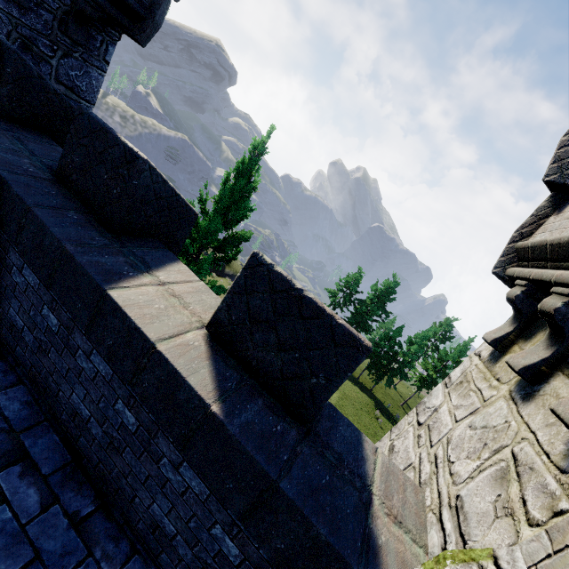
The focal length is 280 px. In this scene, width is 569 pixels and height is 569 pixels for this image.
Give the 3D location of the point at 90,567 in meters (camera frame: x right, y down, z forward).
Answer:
(-1.58, 2.31, 2.32)

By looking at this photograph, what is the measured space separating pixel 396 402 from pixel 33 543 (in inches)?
1712

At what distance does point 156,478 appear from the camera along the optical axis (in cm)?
245

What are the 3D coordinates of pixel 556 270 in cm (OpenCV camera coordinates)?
(268, -14, 280)

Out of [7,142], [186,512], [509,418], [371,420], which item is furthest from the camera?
[371,420]

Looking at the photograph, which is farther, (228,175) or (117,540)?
(228,175)

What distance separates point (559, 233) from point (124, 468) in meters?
5.10

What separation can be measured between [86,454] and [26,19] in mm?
7969

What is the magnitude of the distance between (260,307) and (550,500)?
2309 millimetres

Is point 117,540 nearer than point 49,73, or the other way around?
point 117,540

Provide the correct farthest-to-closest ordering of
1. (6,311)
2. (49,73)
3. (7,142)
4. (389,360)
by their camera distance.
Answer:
1. (389,360)
2. (49,73)
3. (7,142)
4. (6,311)

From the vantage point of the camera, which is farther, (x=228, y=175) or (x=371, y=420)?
(x=371, y=420)

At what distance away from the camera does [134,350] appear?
243 centimetres

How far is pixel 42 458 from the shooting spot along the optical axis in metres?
2.70

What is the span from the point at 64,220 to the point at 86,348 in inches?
56.0

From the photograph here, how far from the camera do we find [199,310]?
3107mm

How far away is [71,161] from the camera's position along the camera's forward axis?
11.6ft

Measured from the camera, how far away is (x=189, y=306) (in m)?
3.07

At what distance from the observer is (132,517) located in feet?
8.57

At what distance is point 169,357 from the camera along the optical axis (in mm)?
2307

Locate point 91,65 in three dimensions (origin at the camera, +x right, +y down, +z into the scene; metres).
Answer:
(-4.57, -5.18, 6.72)

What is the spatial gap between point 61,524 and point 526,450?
150 inches

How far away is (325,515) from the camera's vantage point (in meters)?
1.96
